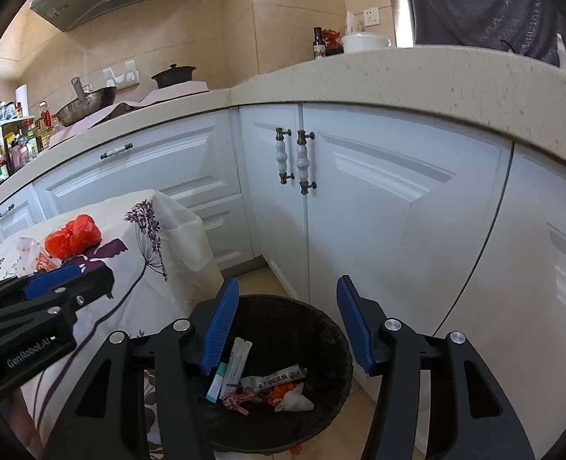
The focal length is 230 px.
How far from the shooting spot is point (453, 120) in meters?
0.145

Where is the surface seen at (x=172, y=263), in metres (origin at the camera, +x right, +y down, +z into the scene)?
(-0.232, 0.071, 0.442)

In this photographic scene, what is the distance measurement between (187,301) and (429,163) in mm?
517

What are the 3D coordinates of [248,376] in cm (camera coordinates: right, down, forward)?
(-6.8, 28.3, 37.6)

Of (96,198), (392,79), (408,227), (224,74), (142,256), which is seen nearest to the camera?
(392,79)

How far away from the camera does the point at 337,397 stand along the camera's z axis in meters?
0.234

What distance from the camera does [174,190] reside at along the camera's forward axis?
70.3 centimetres

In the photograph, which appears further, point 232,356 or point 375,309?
point 232,356

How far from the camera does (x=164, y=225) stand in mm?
421

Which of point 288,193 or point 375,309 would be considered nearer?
point 375,309

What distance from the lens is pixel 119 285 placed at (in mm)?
225

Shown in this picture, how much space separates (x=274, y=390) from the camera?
338mm

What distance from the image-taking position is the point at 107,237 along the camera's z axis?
0.828ft

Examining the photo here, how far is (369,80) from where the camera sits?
0.184 meters

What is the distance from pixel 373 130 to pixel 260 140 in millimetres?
398

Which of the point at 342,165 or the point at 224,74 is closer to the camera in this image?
the point at 342,165

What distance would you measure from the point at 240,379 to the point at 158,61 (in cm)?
136.5

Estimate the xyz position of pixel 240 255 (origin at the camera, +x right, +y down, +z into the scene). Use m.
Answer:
(-0.181, 0.110, 0.961)

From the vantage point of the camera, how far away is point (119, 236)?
254 millimetres

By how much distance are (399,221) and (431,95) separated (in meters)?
0.159

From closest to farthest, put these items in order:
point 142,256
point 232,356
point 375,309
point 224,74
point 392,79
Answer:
point 375,309, point 392,79, point 142,256, point 232,356, point 224,74

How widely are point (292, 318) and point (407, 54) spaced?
39.2 cm

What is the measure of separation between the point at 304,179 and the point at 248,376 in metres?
0.385
